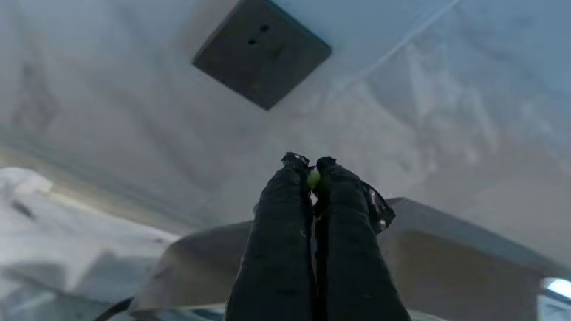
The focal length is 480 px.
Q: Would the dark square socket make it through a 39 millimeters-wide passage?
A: Nope
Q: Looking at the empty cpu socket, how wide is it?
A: Empty cpu socket not visible
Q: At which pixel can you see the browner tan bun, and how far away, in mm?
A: Not in this picture
